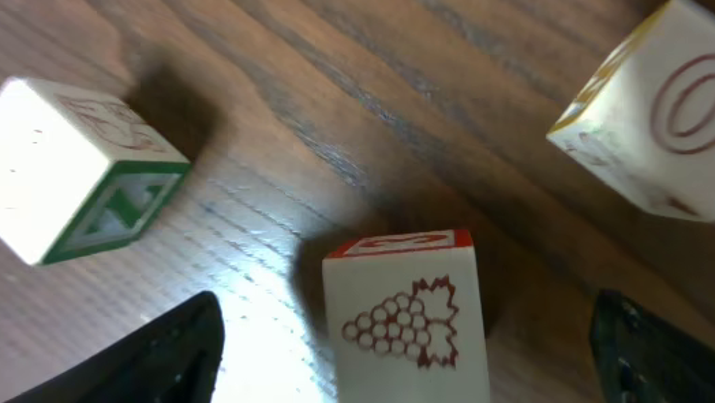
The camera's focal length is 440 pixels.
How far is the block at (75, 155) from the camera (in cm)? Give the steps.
Actual size ≈ 4.2 cm
Edges: (3, 240), (121, 102)
Apparent size = √((121 − 3)² + (240 − 102)²) = 182 px
Distance from the camera = focal length × actual size / apparent size = 440 × 4.2 / 182 = 10.2 cm
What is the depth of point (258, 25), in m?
0.12
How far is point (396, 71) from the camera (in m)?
0.12
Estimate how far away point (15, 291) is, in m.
0.13
